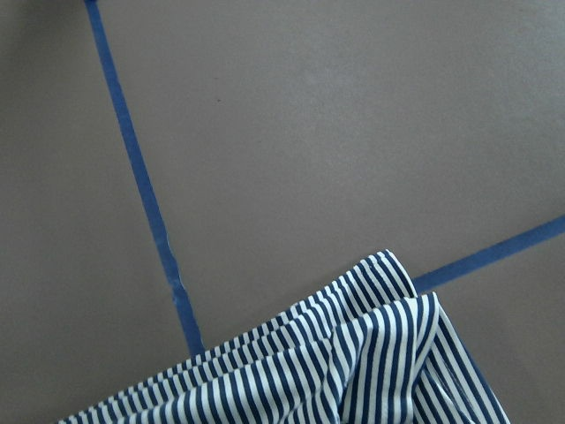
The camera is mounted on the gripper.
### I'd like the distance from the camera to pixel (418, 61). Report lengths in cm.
31.5 cm

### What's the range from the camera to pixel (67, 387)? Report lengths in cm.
25.1 cm

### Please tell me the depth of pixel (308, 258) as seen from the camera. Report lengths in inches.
10.5 in

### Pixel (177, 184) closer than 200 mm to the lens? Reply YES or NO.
NO

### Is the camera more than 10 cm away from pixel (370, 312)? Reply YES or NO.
YES

